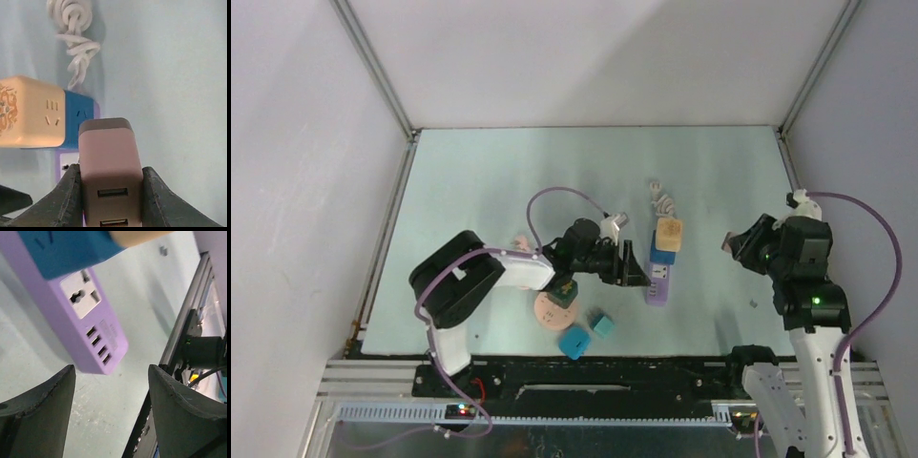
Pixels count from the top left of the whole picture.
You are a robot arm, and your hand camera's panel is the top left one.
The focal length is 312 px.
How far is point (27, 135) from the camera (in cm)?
25.0
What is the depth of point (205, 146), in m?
0.34
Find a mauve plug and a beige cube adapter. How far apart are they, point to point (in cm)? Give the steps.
Mauve plug: at (111, 180), depth ~ 12.3 cm
Beige cube adapter: at (20, 120), depth ~ 24.5 cm
Difference across the image ~ 7.9 cm
Depth difference = 24.5 - 12.3 = 12.2 cm
Distance = sqrt(difference across the image**2 + depth difference**2) = sqrt(7.9**2 + 12.2**2) = 14.5 cm
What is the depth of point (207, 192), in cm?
33.5
